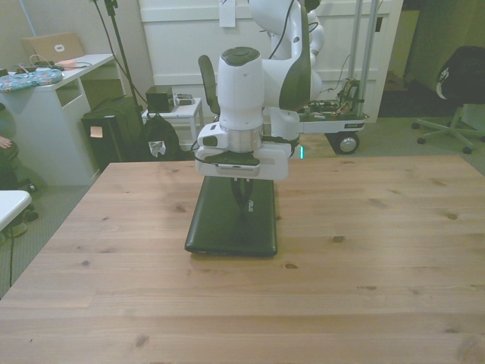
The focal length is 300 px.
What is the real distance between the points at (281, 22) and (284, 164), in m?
0.320
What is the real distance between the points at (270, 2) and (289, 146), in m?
0.324
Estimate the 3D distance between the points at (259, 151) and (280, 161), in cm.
4.9
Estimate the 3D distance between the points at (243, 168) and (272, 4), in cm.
36.4
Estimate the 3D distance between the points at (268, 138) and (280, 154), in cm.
4.0
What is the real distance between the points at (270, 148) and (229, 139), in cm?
8.5
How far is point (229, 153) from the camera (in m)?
0.605
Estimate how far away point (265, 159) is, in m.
0.611
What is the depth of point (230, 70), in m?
0.501
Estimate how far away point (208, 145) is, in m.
0.593
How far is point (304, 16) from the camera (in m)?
0.632
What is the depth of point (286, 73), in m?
0.566
